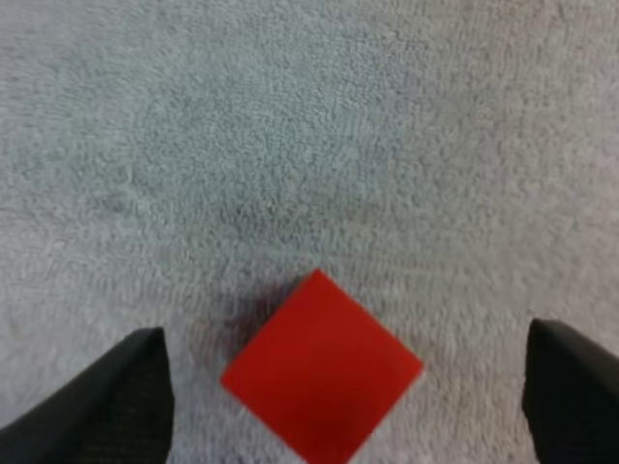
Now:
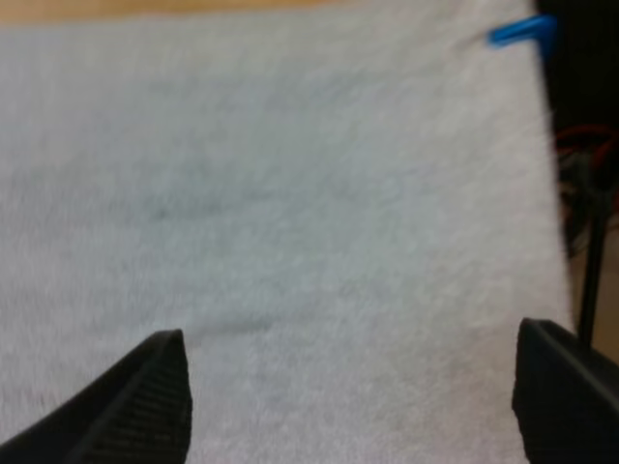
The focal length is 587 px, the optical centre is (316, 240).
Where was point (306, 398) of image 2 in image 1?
out of view
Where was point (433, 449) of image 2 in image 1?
out of view
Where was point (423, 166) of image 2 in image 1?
out of view
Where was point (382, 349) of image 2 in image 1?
out of view
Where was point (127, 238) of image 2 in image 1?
[20, 252]
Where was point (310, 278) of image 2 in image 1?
[436, 438]
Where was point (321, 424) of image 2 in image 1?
out of view
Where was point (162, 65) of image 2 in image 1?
out of view
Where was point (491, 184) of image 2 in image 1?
out of view
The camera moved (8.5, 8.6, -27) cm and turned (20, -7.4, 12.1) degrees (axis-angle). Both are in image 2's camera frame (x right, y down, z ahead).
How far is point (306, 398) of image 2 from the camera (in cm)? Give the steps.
Same point in image 1: out of view, so can't triangulate
Estimated depth ≈ 39.0 cm
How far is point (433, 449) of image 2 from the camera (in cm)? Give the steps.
Same point in image 1: out of view, so can't triangulate
Estimated depth ≈ 37.2 cm
